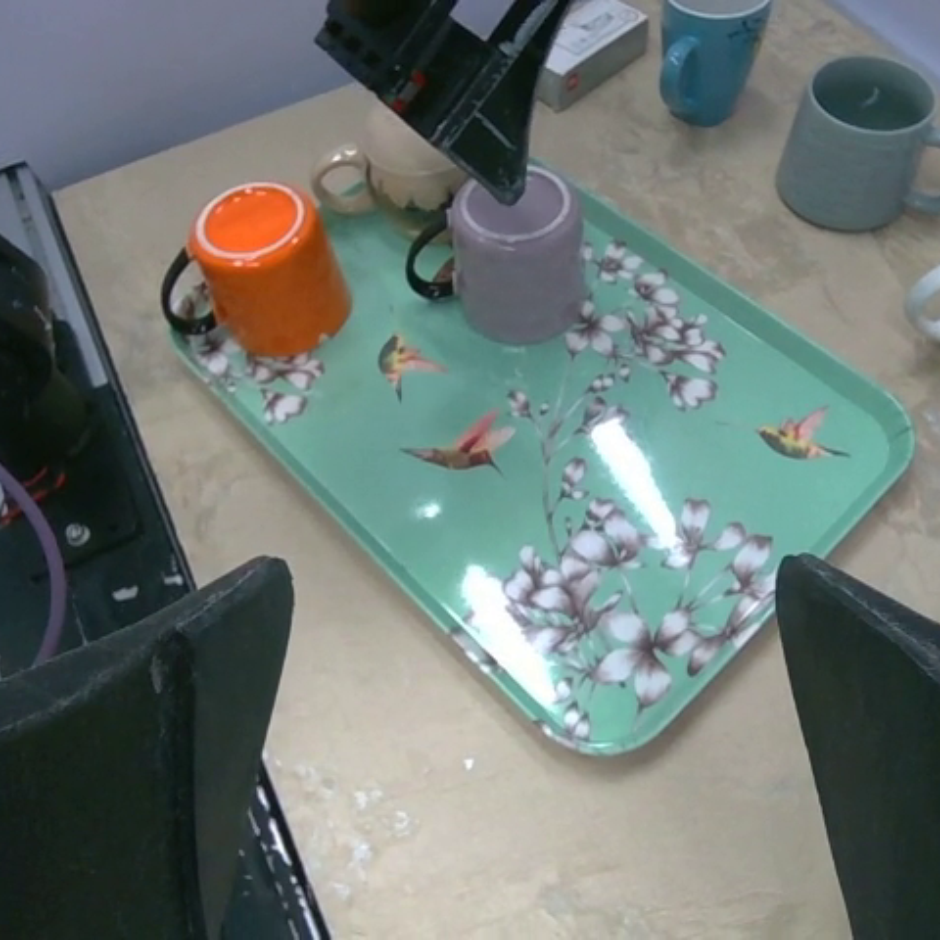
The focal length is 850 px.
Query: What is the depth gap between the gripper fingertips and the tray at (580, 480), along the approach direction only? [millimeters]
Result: ~253 millimeters
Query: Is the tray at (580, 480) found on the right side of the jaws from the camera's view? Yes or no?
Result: yes
